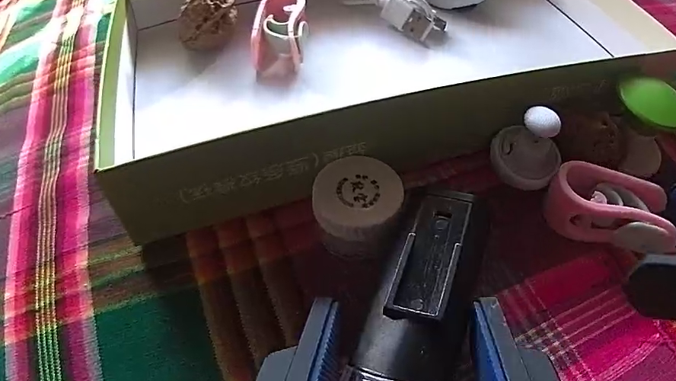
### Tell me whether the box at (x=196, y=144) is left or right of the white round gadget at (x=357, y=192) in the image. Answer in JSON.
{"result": "left"}

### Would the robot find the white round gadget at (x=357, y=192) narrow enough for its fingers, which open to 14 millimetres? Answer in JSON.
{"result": false}

